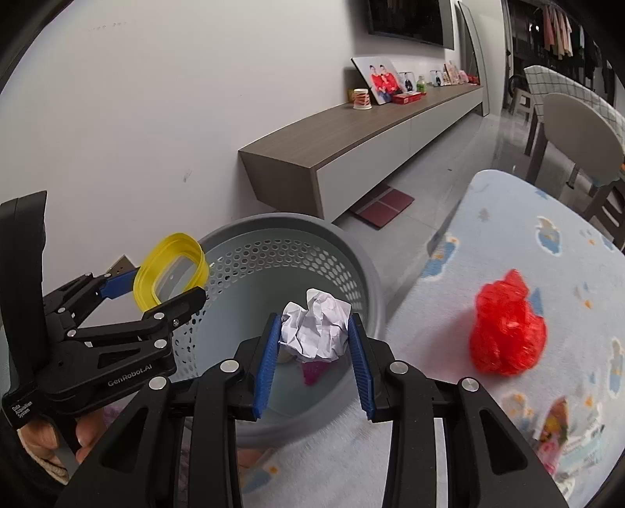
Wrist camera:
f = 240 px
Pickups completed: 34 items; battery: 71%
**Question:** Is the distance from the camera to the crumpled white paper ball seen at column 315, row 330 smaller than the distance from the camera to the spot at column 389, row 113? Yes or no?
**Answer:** yes

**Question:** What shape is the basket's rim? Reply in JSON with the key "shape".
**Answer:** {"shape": "round"}

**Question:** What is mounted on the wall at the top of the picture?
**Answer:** A black flat-screen TV

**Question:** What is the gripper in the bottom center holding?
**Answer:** It is holding a crumpled piece of white paper.

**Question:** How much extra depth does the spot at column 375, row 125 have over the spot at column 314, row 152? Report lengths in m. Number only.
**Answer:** 0.087

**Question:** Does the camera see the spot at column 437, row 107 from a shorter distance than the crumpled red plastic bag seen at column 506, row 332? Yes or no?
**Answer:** no

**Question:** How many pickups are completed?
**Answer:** 34 items have been picked up.

